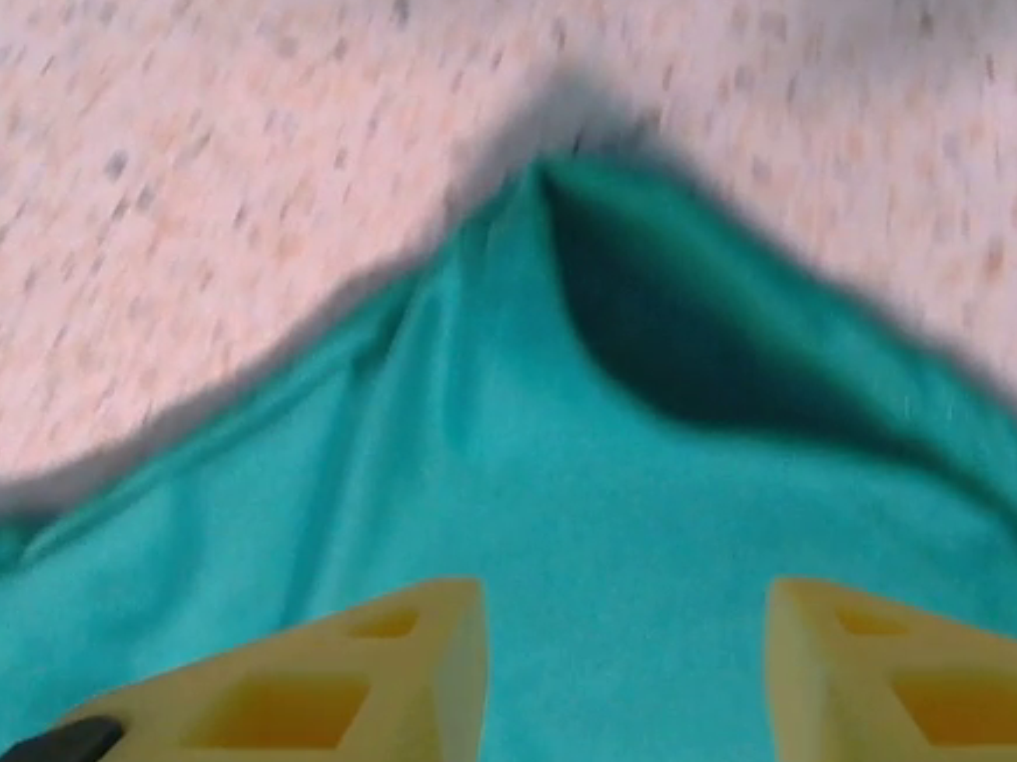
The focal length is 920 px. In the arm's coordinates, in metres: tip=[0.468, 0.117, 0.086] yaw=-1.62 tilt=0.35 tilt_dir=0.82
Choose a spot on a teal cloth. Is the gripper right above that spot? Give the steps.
Teal cloth: at (630, 418)
Where the gripper would land: (728, 394)
Gap right in the picture ~ -0.017 m
Gap up in the picture ~ -0.005 m
Picture right, in the arm's axes = (cos(yaw), sin(yaw)) = (cos(-1.62), sin(-1.62)) = (-0.049, -0.999)
Picture up, in the arm's axes = (-sin(yaw), cos(yaw)) = (0.999, -0.049)
Move = gap right * picture right + gap up * picture up = -0.017 * (-0.049, -0.999) + (-0.005) * (0.999, -0.049) = (-0.004, 0.017) m
Goal = tip + move = (0.468, 0.117) + (-0.004, 0.017) = (0.464, 0.134) m
Distance to move = sqrt((-0.004)**2 + 0.017**2) = 0.017 m
Lined up (within 0.02 m)? 0.017 < 0.02, so yes
